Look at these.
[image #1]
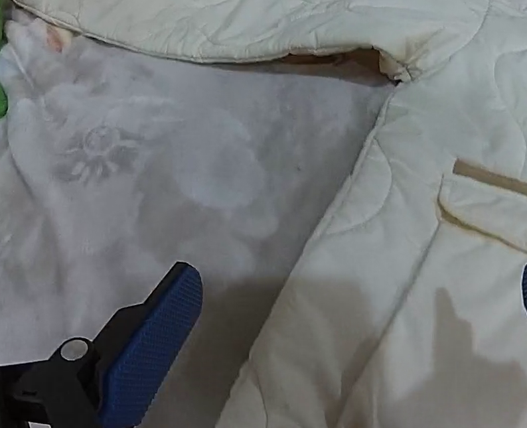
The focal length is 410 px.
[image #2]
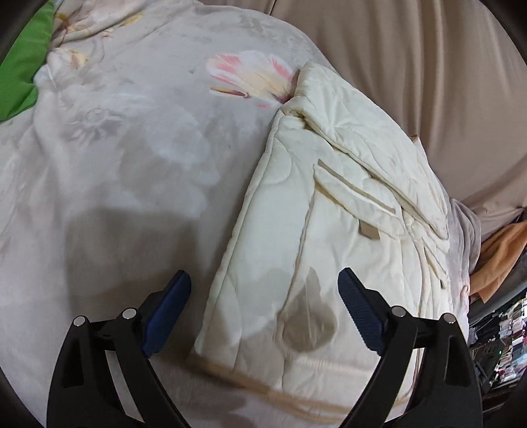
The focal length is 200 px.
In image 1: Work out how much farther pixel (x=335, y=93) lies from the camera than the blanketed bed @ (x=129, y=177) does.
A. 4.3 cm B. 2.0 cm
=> A
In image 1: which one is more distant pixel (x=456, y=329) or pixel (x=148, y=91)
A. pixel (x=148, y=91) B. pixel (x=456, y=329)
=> A
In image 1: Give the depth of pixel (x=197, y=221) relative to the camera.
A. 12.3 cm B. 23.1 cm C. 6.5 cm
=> B
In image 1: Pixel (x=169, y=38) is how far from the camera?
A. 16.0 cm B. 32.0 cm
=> B
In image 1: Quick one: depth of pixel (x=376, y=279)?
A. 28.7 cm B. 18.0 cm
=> B
